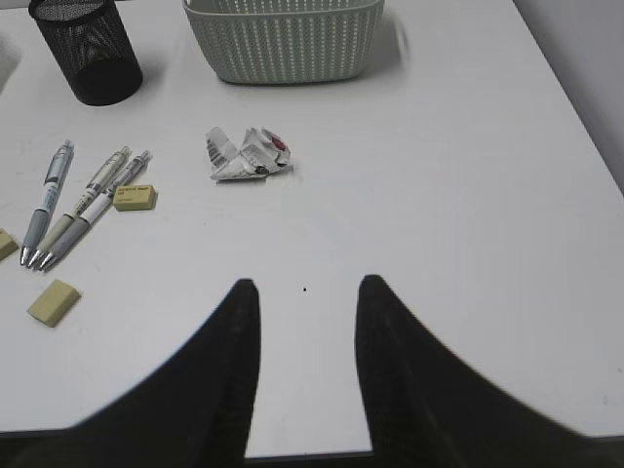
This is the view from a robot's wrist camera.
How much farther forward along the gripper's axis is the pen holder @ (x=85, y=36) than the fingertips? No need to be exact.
39 centimetres
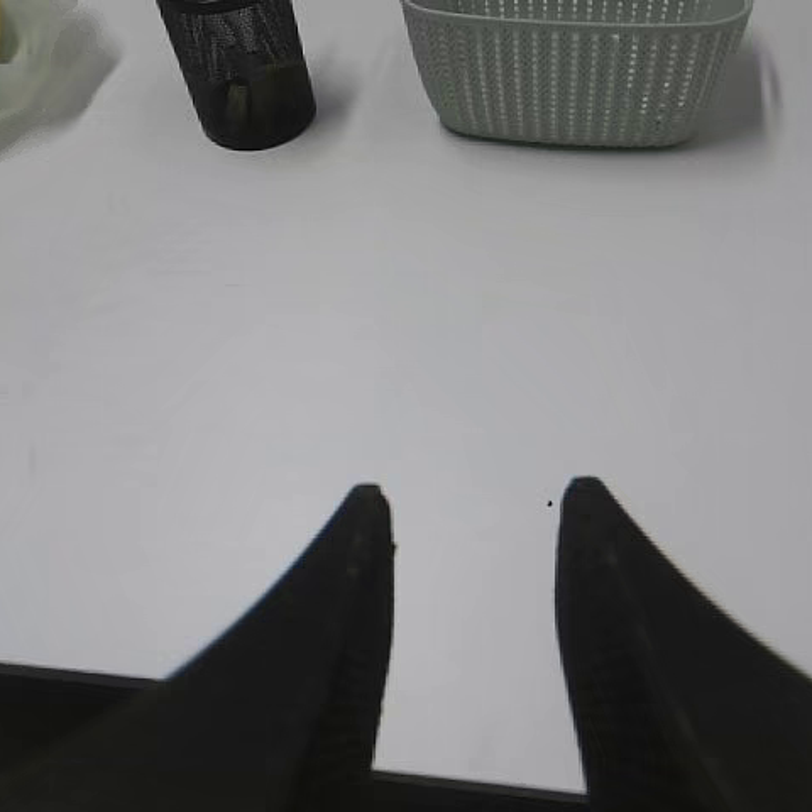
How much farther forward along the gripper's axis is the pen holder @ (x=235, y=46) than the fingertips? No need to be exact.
42 centimetres
